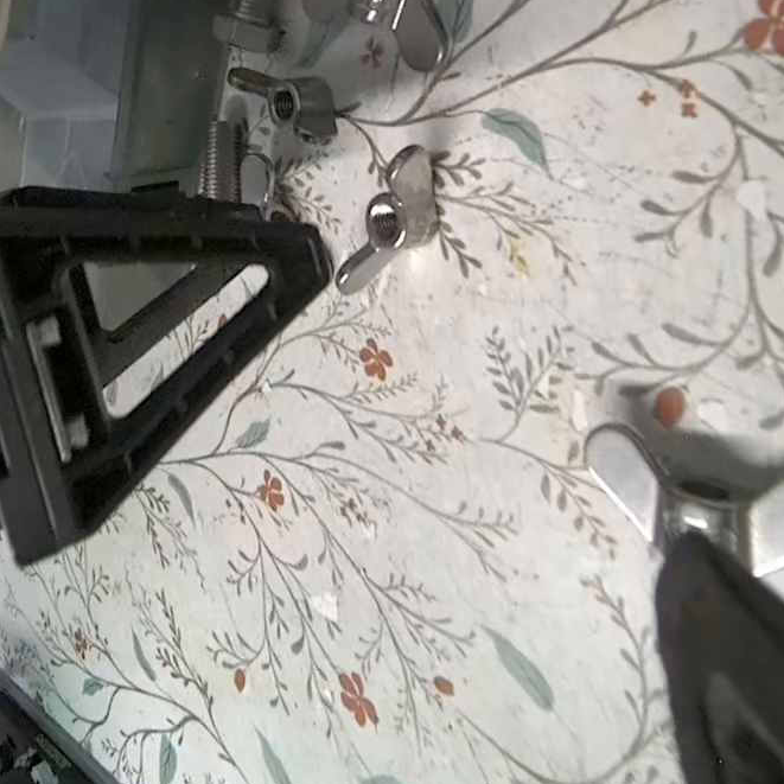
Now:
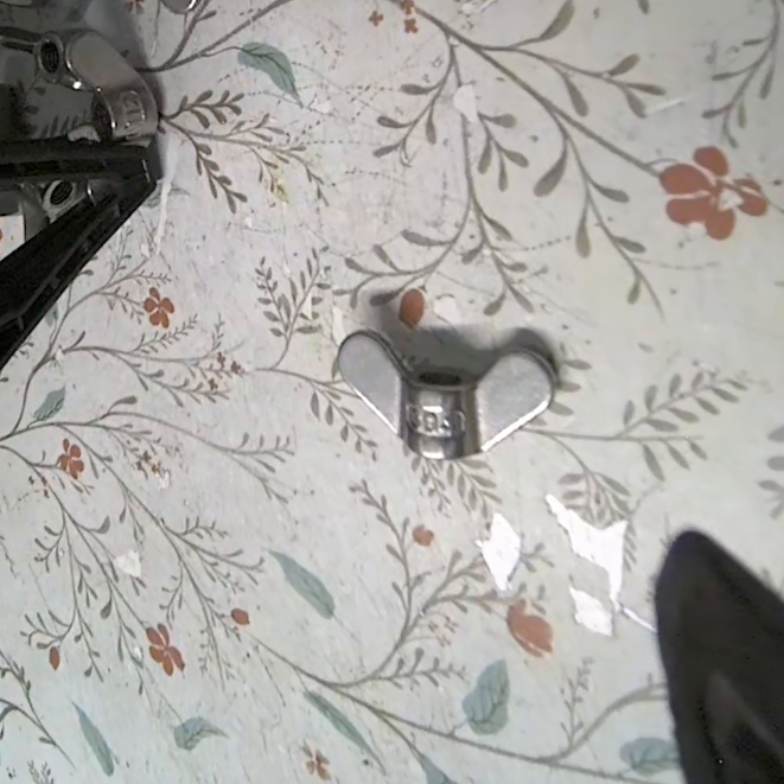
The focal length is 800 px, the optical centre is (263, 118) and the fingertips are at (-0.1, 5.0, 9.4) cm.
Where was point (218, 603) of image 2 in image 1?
[420, 666]
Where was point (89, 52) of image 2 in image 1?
[316, 101]
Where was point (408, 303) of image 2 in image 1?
[665, 401]
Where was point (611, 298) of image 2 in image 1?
out of view
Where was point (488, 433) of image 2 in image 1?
[762, 558]
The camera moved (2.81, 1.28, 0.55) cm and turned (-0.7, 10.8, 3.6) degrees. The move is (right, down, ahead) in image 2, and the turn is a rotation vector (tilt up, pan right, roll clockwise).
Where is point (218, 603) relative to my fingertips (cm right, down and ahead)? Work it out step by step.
In image 1: (420, 666)
Lens distortion: small
Corrected for the turn = (420, 666) rotated by (0.7, -10.8, -3.6) degrees = (299, 634)
Parallax in x = 299 - 218 = 81 px
Pixels from centre = 299 - 263 = 36 px
Depth = (focal length * move right - pixels from centre * move ahead) / parallax = (800 * 2.81 - 36 * 0.55) / 81 = (2248 - 19.8) / 81 = 2228.2 / 81 = 27.5 cm
Right of the camera: about -1.5 cm
Down from the camera: about 15.6 cm
From the fingertips = (right, down, depth) - fingertips = (-1.5, 15.6, 27.5) - (-0.1, 5.0, 9.4) = (-1.4, 10.6, 18.1) cm
If I closed now, would that point be between the fingertips? no
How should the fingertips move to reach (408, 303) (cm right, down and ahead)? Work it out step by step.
In image 1: (665, 401)
Lens distortion: small
Corrected for the turn = (665, 401) rotated by (0.7, -10.8, -3.6) degrees = (504, 351)
Parallax in x = 504 - 408 = 96 px
Pixels from centre = 504 - 263 = 241 px
Depth = (focal length * move right - pixels from centre * move ahead) / parallax = (800 * 2.81 - 241 * 0.55) / 96 = (2248 - 132.55) / 96 = 2115.45 / 96 = 22.0 cm
Right of the camera: about 4.0 cm
Down from the camera: about 4.8 cm
From the fingertips = (right, down, depth) - fingertips = (4.0, 4.8, 22.0) - (-0.1, 5.0, 9.4) = (4.1, -0.2, 12.6) cm
If I closed now, would that point be between the fingertips? no
